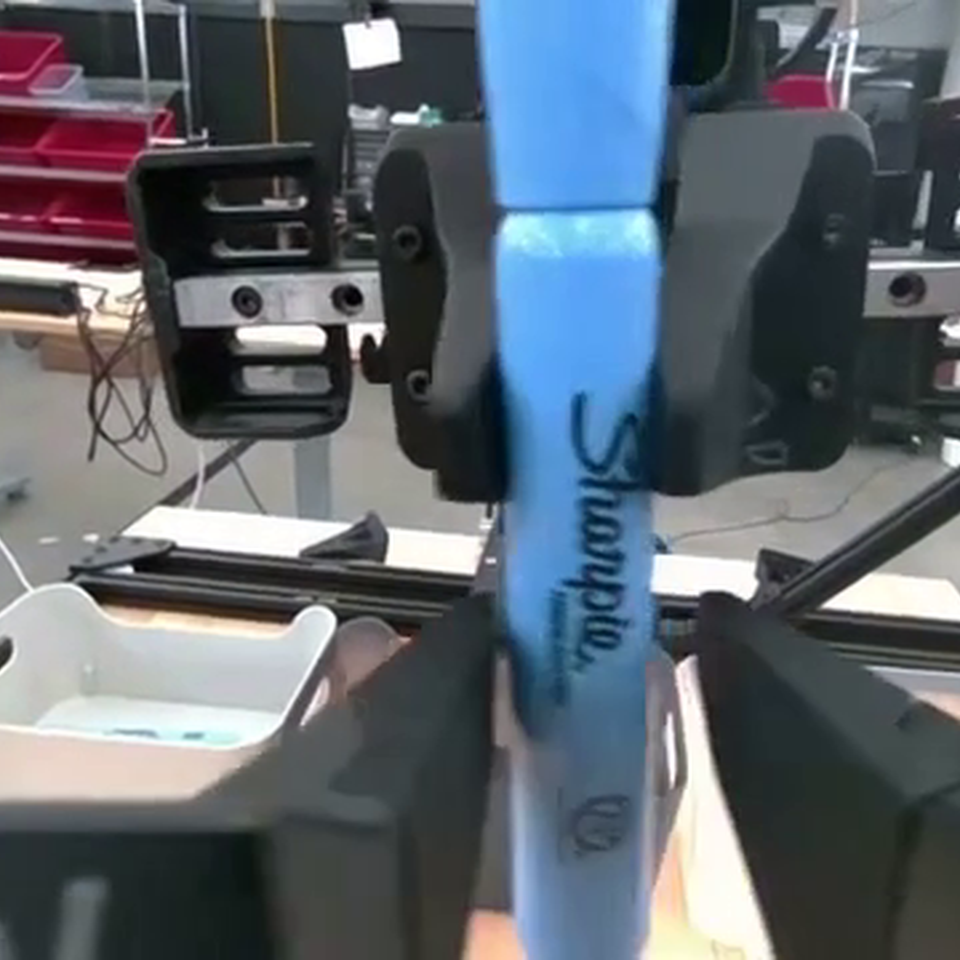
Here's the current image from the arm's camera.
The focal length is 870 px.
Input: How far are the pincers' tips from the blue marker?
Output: 6.7cm
